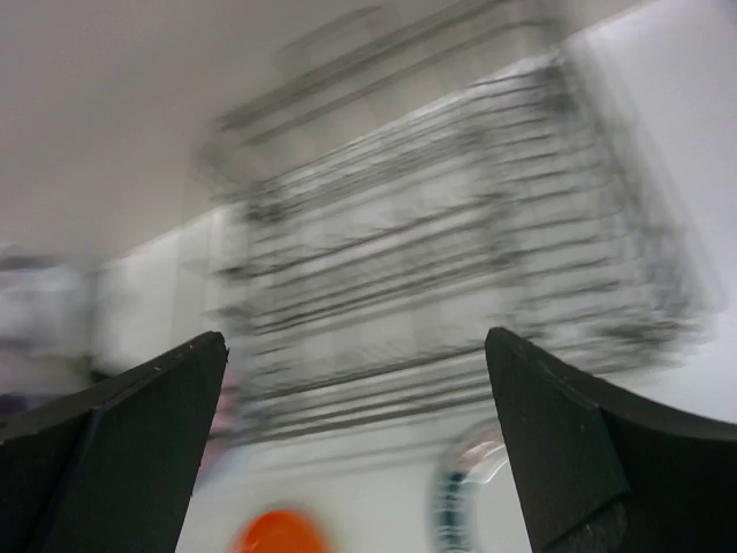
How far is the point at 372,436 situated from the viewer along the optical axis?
1.814 ft

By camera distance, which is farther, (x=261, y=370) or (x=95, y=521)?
(x=261, y=370)

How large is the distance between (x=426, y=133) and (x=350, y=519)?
0.527 m

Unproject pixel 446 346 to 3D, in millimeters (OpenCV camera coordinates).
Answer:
(91, 80, 550)

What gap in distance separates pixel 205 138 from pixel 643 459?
0.753 meters

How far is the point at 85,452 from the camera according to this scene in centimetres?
7.7

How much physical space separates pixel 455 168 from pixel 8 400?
78.6 cm

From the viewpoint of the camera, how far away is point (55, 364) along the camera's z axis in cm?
81.9

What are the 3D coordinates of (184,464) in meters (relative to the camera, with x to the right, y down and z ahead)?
(-0.048, 0.047, 0.116)

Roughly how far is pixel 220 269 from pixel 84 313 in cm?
38.1

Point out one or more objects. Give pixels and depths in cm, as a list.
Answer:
- orange plate (278, 532): 55.2 cm
- rack (438, 230): 60.6 cm

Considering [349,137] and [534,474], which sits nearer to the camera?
[534,474]

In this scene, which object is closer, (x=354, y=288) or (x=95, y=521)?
(x=95, y=521)

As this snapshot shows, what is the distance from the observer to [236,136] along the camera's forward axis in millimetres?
714

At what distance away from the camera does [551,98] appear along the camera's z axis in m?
0.601

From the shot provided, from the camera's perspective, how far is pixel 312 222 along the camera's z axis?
70.8 cm

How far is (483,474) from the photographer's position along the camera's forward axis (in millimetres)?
478

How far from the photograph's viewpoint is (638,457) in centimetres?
6.4
